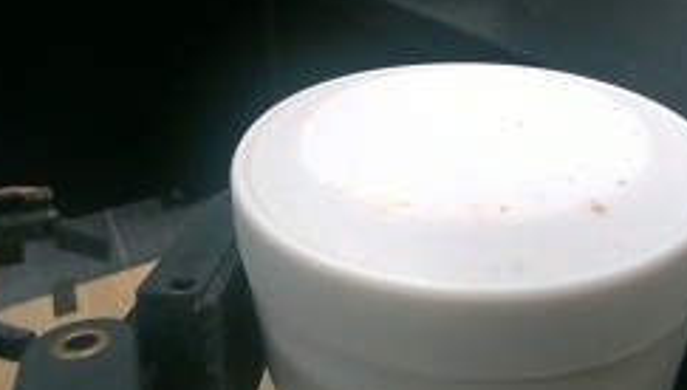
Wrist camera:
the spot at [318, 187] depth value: 0.07 meters.
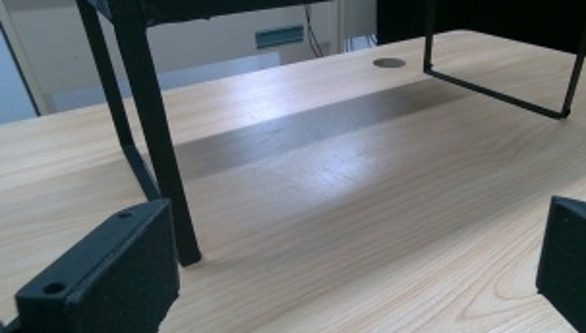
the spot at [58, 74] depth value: 1.60 meters.
